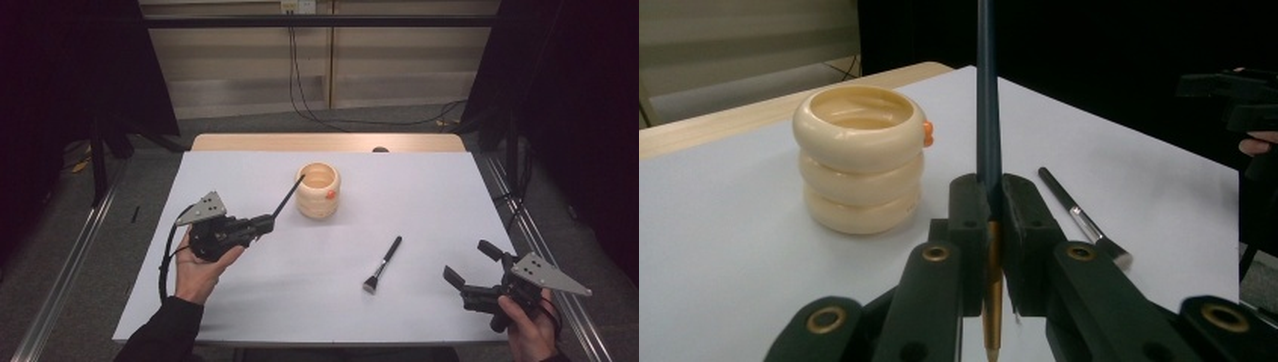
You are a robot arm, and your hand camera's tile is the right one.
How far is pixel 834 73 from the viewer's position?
201.1 cm

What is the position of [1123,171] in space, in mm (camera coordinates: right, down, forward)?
(220, -13, 436)

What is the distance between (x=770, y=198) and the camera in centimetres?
29.3

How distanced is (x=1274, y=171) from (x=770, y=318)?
488mm

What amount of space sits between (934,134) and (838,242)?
0.209 m

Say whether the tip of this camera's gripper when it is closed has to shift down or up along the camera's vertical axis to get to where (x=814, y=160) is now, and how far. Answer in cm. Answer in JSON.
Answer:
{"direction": "up", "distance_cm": 2.3}

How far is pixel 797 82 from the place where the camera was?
1.815 meters

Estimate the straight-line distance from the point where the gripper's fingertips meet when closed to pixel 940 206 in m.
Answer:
0.213

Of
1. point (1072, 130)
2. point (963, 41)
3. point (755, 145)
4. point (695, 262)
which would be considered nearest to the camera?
point (695, 262)

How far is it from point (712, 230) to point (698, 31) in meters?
1.346

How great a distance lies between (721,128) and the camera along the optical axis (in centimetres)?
39.4

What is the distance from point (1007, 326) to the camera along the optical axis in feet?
0.765

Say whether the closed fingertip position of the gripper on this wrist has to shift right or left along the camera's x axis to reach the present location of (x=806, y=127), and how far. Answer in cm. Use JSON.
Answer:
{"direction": "left", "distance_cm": 11.4}

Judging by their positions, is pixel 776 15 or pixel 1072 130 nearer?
pixel 1072 130

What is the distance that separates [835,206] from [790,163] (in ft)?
0.388

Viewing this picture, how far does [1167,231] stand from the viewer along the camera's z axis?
350mm

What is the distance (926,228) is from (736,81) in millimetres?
1493

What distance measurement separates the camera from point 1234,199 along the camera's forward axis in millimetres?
425

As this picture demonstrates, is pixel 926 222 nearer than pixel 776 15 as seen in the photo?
Yes

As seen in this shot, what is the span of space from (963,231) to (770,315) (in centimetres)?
20.6

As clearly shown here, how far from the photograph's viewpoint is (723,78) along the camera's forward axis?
1328mm

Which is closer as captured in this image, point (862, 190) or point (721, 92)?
point (862, 190)

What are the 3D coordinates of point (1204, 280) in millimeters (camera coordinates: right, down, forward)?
(228, 93, 300)

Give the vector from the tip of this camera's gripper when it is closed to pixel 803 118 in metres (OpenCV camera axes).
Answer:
(-0.118, -0.051, 0.115)

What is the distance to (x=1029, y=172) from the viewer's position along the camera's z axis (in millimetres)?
398

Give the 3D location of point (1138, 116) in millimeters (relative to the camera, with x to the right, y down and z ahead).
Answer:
(544, -194, 983)

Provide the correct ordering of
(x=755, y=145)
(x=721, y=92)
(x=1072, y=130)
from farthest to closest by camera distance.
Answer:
1. (x=721, y=92)
2. (x=1072, y=130)
3. (x=755, y=145)
